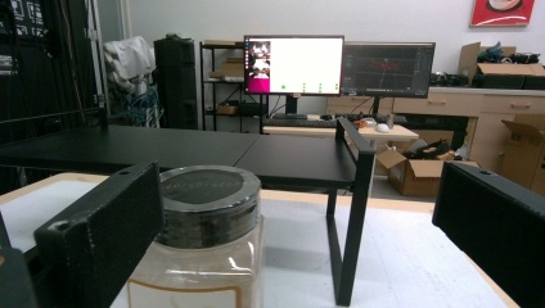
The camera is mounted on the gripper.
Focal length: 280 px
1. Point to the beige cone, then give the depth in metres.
I can't find the beige cone in this picture.
2. From this vantage point, how far off is the spot at pixel <433, 37>? Reply in plain English.
Looking through the camera, the spot at pixel <433, 37> is about 2.83 meters away.
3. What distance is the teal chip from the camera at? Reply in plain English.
I don't see the teal chip anywhere in the frame.
4. How far into the scene is the jar, counting from the camera? Reply in plain English.
In this image, the depth of the jar is roughly 0.13 meters.
